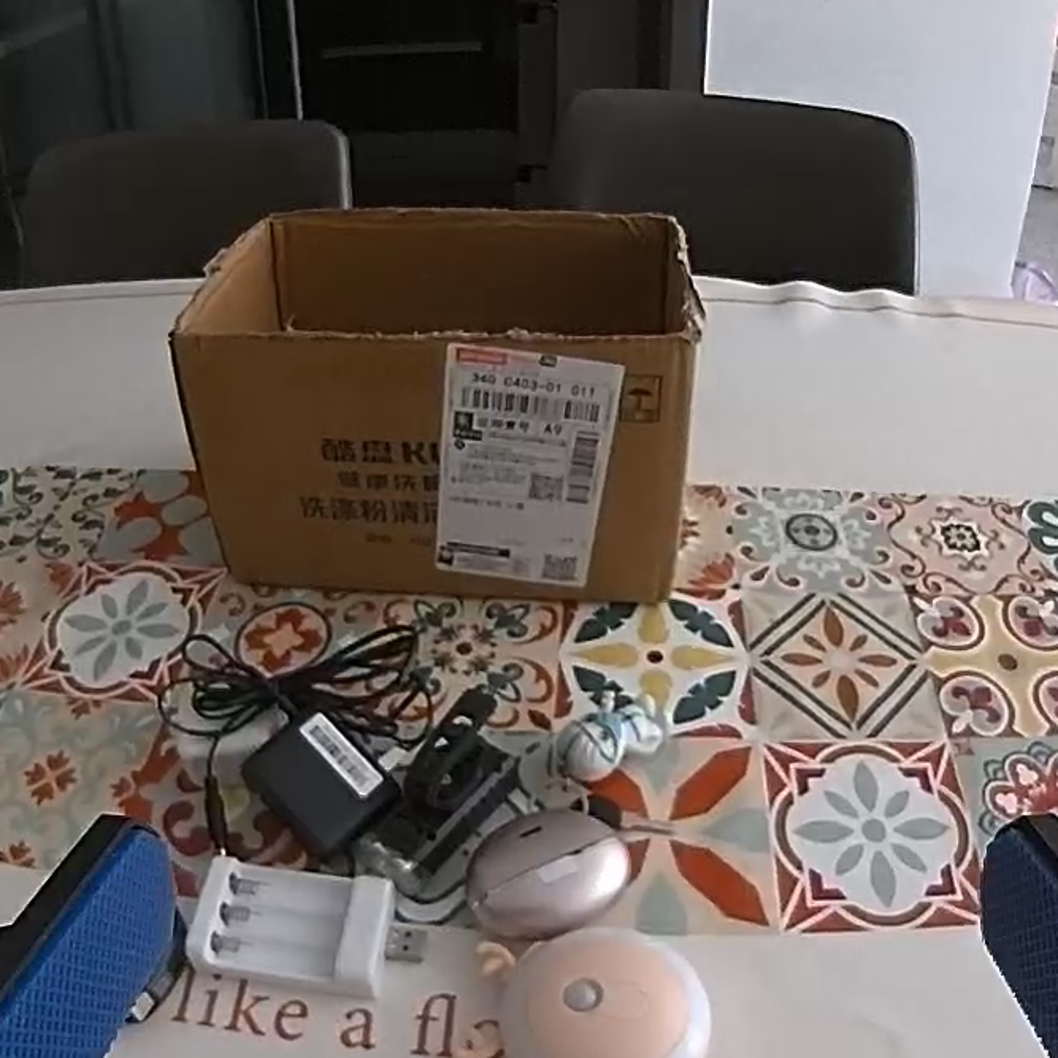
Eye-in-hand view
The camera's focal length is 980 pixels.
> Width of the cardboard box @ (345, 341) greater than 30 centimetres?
No.
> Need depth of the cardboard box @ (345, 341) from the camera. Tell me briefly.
Maybe 40 centimetres.
